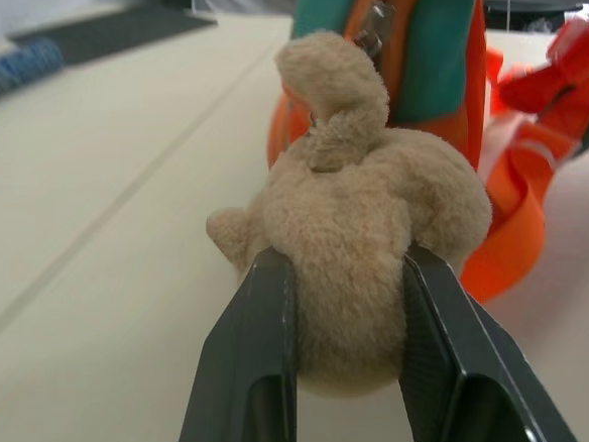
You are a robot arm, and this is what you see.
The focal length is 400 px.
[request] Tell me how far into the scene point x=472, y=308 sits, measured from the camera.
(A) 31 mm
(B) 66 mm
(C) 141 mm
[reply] (B) 66 mm
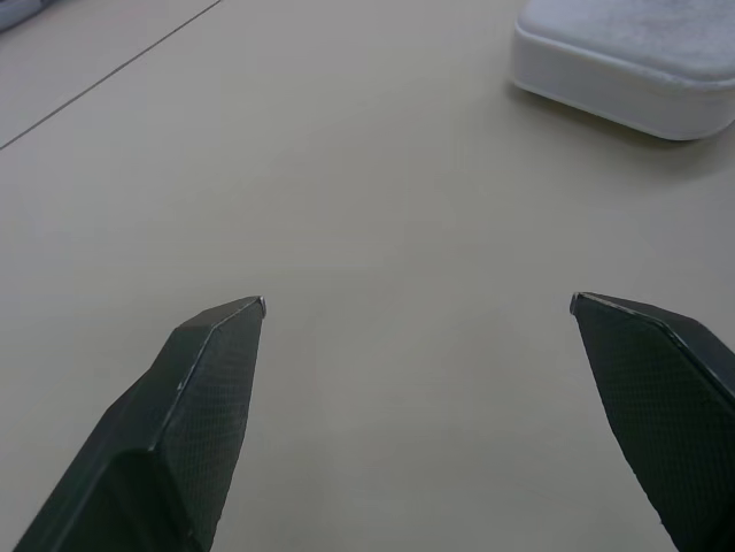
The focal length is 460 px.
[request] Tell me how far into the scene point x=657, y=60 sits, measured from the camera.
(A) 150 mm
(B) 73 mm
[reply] (A) 150 mm
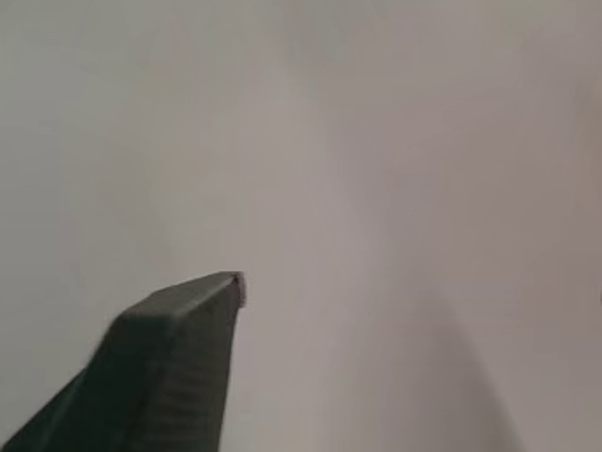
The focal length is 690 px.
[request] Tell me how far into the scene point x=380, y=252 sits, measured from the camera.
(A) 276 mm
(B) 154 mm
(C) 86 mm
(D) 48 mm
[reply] (B) 154 mm
